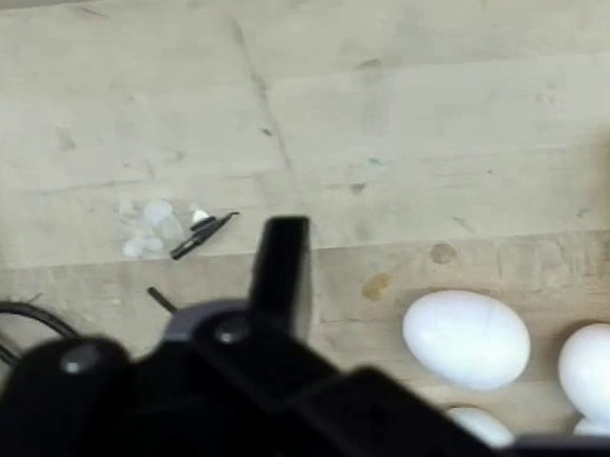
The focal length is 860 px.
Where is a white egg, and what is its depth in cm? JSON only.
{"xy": [463, 331], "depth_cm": 40.6}
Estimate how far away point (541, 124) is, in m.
0.389
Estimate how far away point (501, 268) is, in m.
0.426
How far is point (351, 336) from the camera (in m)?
0.453
